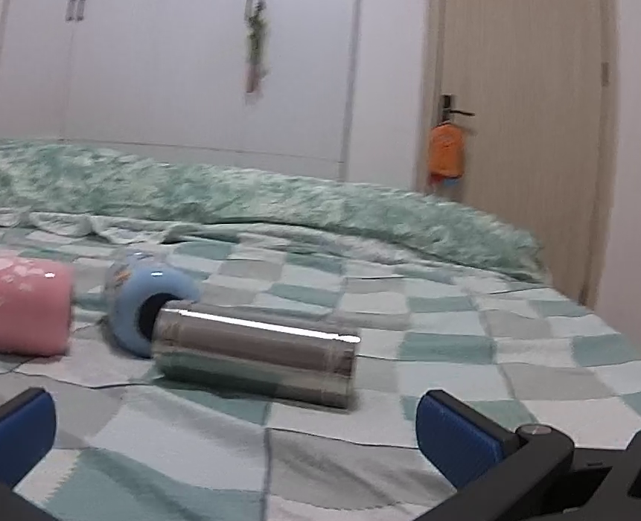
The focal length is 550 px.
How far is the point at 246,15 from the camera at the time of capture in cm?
225.7

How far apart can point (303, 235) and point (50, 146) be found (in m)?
0.783

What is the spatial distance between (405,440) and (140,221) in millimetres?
913

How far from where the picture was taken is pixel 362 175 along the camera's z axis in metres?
2.342

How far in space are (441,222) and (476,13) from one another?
152.1cm

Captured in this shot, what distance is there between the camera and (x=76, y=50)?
7.526 feet

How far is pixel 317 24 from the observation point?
225.8 cm

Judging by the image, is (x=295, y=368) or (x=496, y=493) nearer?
(x=496, y=493)

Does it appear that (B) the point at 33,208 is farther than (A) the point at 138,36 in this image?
No

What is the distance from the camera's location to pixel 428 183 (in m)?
2.343

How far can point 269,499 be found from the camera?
25.6 cm

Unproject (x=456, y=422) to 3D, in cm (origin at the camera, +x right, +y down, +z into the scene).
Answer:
(3.0, 3.5, 11.5)

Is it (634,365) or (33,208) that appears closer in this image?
(634,365)

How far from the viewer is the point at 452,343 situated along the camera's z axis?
1.944 ft

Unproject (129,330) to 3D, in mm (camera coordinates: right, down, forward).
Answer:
(-163, 61, 451)

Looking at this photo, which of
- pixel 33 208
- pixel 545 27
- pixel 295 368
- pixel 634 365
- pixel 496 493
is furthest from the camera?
pixel 545 27

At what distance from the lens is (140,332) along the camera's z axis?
1.485ft

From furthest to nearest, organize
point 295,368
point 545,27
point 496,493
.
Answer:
point 545,27 → point 295,368 → point 496,493

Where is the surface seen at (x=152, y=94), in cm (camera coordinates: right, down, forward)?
(-73.2, -74.8, 231.4)

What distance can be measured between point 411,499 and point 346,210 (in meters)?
0.931

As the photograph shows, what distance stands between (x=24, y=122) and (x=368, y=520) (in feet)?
8.764

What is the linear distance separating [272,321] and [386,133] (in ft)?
6.601

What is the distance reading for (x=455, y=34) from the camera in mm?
2252
